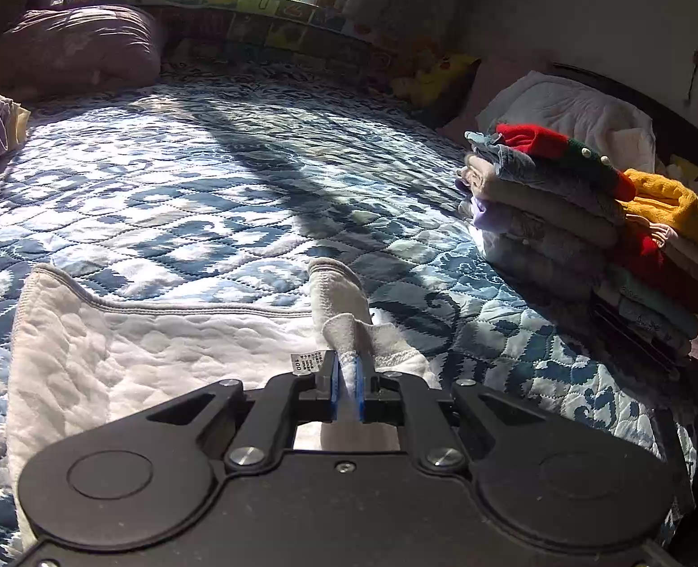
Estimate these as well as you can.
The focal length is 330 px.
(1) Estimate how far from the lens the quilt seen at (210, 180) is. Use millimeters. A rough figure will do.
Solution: The depth is 371 millimeters.
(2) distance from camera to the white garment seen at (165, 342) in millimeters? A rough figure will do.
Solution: 182 millimeters, roughly.
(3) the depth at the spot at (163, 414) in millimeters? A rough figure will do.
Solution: Somewhere near 73 millimeters.
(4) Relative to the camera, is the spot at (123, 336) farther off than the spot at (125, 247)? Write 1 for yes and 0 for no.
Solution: 0
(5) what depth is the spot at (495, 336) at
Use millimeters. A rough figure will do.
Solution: Estimated at 304 millimeters.
